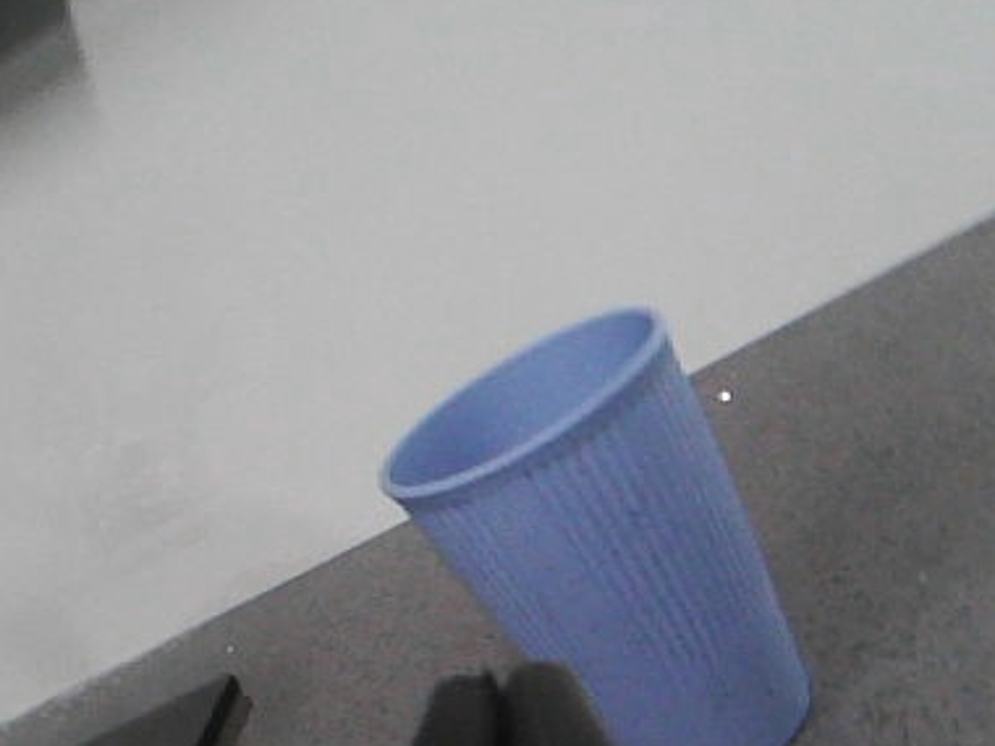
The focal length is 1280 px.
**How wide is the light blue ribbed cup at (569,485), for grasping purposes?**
65 mm

